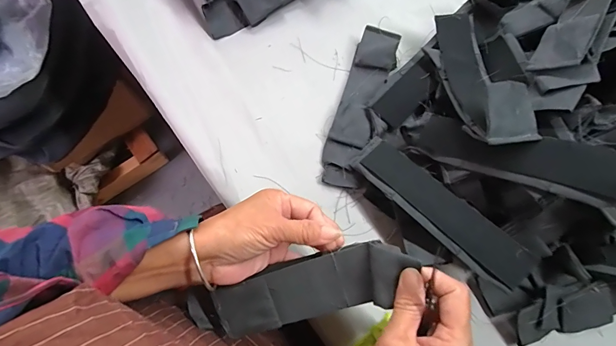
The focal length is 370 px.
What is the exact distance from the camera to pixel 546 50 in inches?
13.71

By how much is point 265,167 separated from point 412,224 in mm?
175

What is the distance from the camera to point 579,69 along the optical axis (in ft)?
1.074

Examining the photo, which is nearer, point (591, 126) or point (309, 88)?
point (591, 126)

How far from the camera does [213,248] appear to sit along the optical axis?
27.9 cm

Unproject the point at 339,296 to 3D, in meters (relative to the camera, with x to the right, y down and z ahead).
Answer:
(0.026, 0.102, 0.302)

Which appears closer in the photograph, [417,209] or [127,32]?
[417,209]

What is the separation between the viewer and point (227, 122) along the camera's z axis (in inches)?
17.02

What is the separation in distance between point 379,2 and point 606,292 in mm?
413

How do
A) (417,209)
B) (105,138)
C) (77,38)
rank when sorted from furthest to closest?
(105,138)
(77,38)
(417,209)

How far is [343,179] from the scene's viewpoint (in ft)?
1.352

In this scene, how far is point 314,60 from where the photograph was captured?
18.19 inches

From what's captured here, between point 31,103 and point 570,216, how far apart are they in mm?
895

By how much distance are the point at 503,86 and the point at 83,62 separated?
33.32 inches

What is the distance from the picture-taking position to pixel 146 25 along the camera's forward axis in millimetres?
464

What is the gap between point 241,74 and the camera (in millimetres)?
449

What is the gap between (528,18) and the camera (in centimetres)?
42.4

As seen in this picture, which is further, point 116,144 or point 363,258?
point 116,144

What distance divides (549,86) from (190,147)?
37.2 cm

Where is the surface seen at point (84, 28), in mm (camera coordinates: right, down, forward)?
(-499, -322, 818)

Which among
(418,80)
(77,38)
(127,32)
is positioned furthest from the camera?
(77,38)

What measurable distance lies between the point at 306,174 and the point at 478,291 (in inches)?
8.73

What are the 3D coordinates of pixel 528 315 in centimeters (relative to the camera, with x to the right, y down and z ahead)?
(21.5, 13.9, 35.7)
